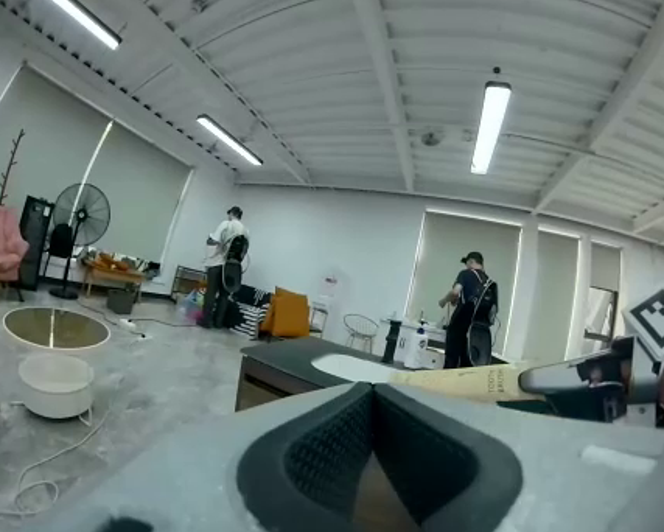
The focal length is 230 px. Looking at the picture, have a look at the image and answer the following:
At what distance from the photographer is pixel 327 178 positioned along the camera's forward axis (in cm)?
420.0

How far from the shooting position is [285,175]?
4.648 meters

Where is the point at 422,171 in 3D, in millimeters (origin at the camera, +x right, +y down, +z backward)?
(1329, -1444, -3234)

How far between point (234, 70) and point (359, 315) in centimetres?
363.0

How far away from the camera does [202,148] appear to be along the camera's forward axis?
4325 mm

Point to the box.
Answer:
(459, 383)

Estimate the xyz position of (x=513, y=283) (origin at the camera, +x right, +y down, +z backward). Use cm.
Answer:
(272.5, 27.0, -288.9)

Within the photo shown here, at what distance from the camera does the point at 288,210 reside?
15.054 feet

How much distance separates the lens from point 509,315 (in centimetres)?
281.5

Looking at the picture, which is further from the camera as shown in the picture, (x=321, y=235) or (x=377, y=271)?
(x=321, y=235)

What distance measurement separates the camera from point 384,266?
364.1 cm

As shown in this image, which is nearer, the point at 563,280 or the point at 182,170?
the point at 563,280

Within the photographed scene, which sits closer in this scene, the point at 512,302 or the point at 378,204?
the point at 512,302

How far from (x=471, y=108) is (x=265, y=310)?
12.369ft

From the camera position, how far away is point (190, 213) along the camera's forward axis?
4.535 m

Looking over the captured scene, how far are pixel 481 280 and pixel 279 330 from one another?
2.065 m

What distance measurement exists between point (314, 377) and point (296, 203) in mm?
4260

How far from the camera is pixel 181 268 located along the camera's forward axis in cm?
447.3
